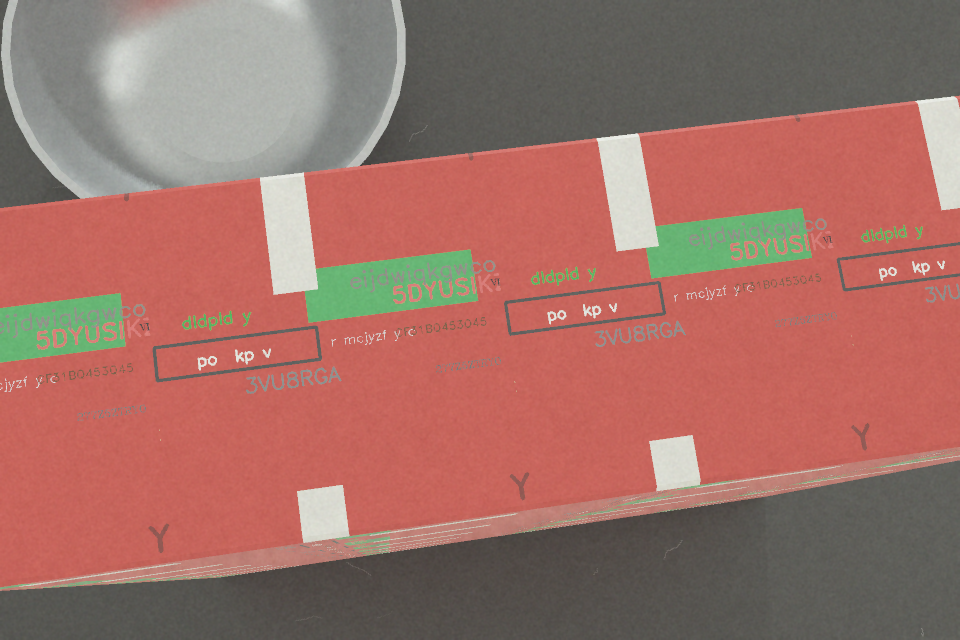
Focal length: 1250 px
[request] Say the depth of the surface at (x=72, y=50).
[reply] 462 millimeters
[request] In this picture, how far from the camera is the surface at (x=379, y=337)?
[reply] 188 millimeters
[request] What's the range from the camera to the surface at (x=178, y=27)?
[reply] 485 millimeters
